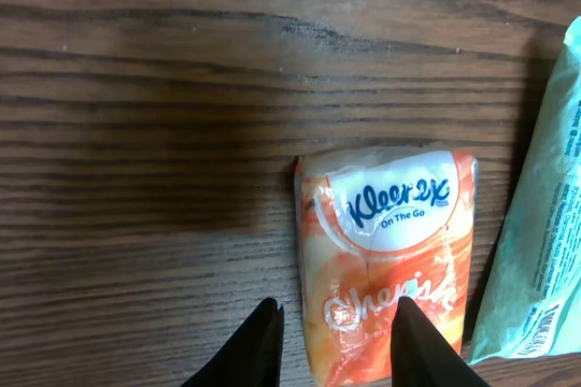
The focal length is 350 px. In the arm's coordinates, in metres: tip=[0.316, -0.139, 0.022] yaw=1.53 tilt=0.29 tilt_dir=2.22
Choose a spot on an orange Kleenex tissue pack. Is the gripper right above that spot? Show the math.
Orange Kleenex tissue pack: at (385, 197)
Going straight down, the gripper lands at: (324, 304)
Error right in the picture ≈ 0.016 m
Error up in the picture ≈ 0.032 m
Picture right, in the arm's axes = (cos(yaw), sin(yaw)) = (cos(1.53), sin(1.53)) = (0.041, 0.999)
Picture up, in the arm's axes = (-sin(yaw), cos(yaw)) = (-0.999, 0.041)
Move = error right * picture right + error up * picture up = 0.016 * (0.041, 0.999) + 0.032 * (-0.999, 0.041) = (-0.031, 0.017) m
New position = tip + move = (0.316, -0.139) + (-0.031, 0.017) = (0.285, -0.122) m
Distance to move = sqrt((-0.031)^2 + 0.017^2) = 0.035 m
Lined up (within 0.02 m)? 0.035 >= 0.02, so no
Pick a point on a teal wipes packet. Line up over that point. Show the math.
Teal wipes packet: at (579, 291)
Going straight down, the gripper lands at: (324, 304)
Error right in the picture ≈ 0.099 m
Error up in the picture ≈ -0.012 m (measured parallel to the ground, though from here the point appears above the landing spot)
Picture right, in the arm's axes = (cos(yaw), sin(yaw)) = (cos(1.53), sin(1.53)) = (0.041, 0.999)
Picture up, in the arm's axes = (-sin(yaw), cos(yaw)) = (-0.999, 0.041)
Move = error right * picture right + error up * picture up = 0.099 * (0.041, 0.999) + (-0.012) * (-0.999, 0.041) = (0.016, 0.098) m
New position = tip + move = (0.316, -0.139) + (0.016, 0.098) = (0.332, -0.041) m
Distance to move = sqrt(0.016^2 + 0.098^2) = 0.099 m
Lined up before moving (within 0.02 m)? 0.099 >= 0.02, so no
